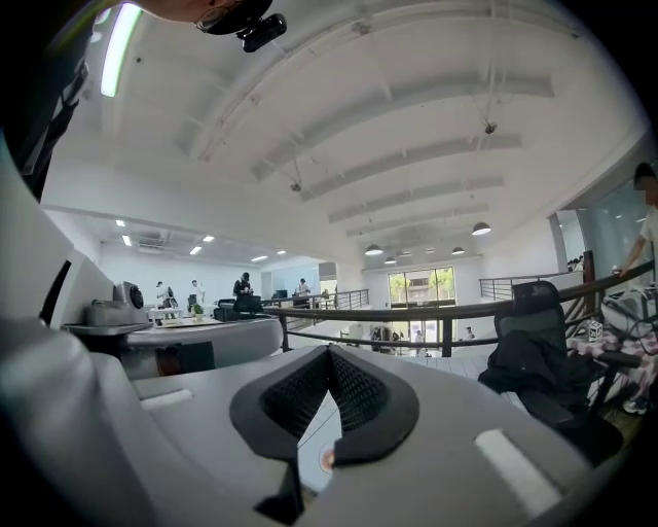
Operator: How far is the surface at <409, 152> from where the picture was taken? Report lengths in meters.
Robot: 2.590 m
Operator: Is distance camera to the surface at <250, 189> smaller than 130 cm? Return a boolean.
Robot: False
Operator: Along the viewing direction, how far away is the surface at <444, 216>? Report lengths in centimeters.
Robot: 437.7 cm
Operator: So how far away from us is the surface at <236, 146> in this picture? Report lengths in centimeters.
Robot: 197.5 cm
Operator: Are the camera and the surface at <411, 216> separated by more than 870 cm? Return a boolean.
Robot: False
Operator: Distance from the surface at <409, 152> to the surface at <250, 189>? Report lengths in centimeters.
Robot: 346.5 cm
